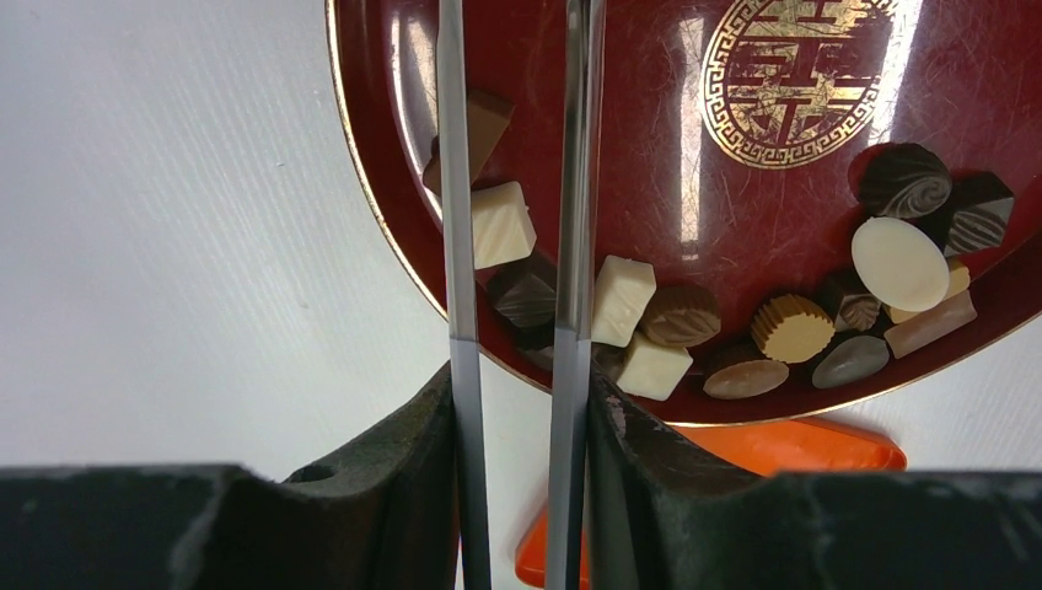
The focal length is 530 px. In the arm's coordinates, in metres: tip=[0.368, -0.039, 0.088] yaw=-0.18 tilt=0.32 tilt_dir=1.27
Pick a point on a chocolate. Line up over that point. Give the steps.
Chocolate: pixel (906, 181)
Going straight down, the gripper lands at: (516, 262)
Offset right in the picture ~ 0.141 m
Offset up in the picture ~ 0.028 m
Picture right, in the arm's axes = (cos(yaw), sin(yaw)) = (cos(-0.18), sin(-0.18)) = (0.984, -0.179)
Picture up, in the arm's axes = (-sin(yaw), cos(yaw)) = (0.179, 0.984)
Move = offset right * picture right + offset up * picture up = 0.141 * (0.984, -0.179) + 0.028 * (0.179, 0.984) = (0.144, 0.002) m
Goal = tip + move = (0.368, -0.039) + (0.144, 0.002) = (0.512, -0.037) m
Distance to move = sqrt(0.144**2 + 0.002**2) = 0.144 m
Lined up before the move (within 0.02 m)? 0.144 >= 0.02, so no
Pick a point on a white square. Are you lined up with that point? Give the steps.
White square: pixel (656, 365)
Going straight down, the gripper lands at: (516, 262)
Offset right in the picture ~ 0.060 m
Offset up in the picture ~ -0.054 m
Picture right, in the arm's axes = (cos(yaw), sin(yaw)) = (cos(-0.18), sin(-0.18)) = (0.984, -0.179)
Picture up, in the arm's axes = (-sin(yaw), cos(yaw)) = (0.179, 0.984)
Move = offset right * picture right + offset up * picture up = 0.060 * (0.984, -0.179) + (-0.054) * (0.179, 0.984) = (0.049, -0.064) m
Goal = tip + move = (0.368, -0.039) + (0.049, -0.064) = (0.417, -0.103) m
Distance to move = sqrt(0.049**2 + (-0.064)**2) = 0.081 m
Lined up (within 0.02 m)? 0.081 >= 0.02, so no
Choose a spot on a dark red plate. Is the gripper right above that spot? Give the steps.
Dark red plate: pixel (757, 86)
Going straight down, the gripper lands at: (516, 262)
Offset right in the picture ~ 0.084 m
Offset up in the picture ~ 0.059 m
Picture right, in the arm's axes = (cos(yaw), sin(yaw)) = (cos(-0.18), sin(-0.18)) = (0.984, -0.179)
Picture up, in the arm's axes = (-sin(yaw), cos(yaw)) = (0.179, 0.984)
Move = offset right * picture right + offset up * picture up = 0.084 * (0.984, -0.179) + 0.059 * (0.179, 0.984) = (0.093, 0.043) m
Goal = tip + move = (0.368, -0.039) + (0.093, 0.043) = (0.461, 0.004) m
Distance to move = sqrt(0.093**2 + 0.043**2) = 0.102 m
Lined up (within 0.02 m)? 0.102 >= 0.02, so no
